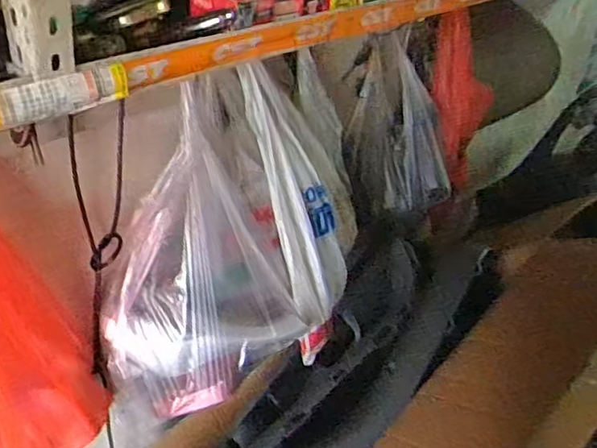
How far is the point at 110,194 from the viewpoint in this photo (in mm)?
753

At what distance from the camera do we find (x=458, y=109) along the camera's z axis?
1122 millimetres

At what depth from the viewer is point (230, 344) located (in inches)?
31.32

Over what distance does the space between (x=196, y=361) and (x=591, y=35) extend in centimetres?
202.0

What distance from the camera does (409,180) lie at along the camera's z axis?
1.096 metres

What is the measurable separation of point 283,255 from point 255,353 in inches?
5.66

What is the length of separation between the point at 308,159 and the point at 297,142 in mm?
31

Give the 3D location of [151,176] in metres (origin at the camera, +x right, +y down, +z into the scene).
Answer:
(-0.190, -0.062, 0.757)

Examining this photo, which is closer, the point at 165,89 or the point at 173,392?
the point at 165,89

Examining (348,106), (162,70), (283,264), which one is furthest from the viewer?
(348,106)

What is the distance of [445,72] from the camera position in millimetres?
1101

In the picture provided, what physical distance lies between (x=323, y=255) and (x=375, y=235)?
0.209 meters

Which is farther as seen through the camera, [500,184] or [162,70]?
[500,184]

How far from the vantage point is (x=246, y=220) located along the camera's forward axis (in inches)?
31.28

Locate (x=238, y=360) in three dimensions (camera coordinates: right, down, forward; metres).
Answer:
(-0.082, 0.188, 0.804)

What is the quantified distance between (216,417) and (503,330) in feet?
1.652

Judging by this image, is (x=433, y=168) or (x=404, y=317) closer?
(x=404, y=317)

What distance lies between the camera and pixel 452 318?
2.926 ft

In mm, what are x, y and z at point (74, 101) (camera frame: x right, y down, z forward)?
(-148, -81, 386)

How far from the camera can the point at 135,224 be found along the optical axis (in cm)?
73.4

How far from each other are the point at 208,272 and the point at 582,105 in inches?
59.45

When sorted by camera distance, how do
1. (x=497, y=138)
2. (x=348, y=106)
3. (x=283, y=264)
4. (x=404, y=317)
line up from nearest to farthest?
(x=283, y=264) < (x=404, y=317) < (x=348, y=106) < (x=497, y=138)

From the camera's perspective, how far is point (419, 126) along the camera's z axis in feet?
3.484
